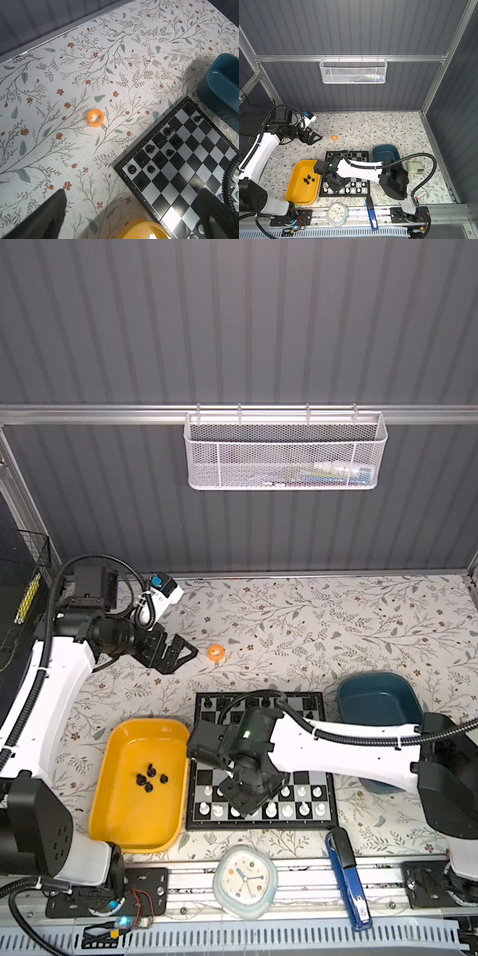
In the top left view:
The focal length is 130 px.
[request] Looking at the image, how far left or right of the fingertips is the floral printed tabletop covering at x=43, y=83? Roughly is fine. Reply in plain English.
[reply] Roughly 22 cm to the left.
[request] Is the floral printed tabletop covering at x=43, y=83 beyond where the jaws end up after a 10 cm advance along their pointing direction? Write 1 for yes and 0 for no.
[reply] 1
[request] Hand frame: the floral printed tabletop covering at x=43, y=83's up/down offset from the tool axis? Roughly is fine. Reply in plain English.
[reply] The floral printed tabletop covering at x=43, y=83 is 1 cm up.
